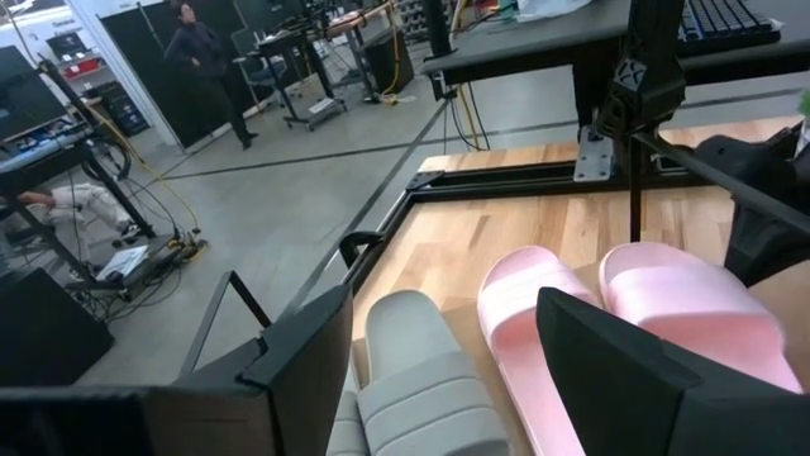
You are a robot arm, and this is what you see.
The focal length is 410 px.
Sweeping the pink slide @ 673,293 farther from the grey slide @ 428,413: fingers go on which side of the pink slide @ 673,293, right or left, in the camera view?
Left.
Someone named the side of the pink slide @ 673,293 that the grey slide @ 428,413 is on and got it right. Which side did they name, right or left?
Left.
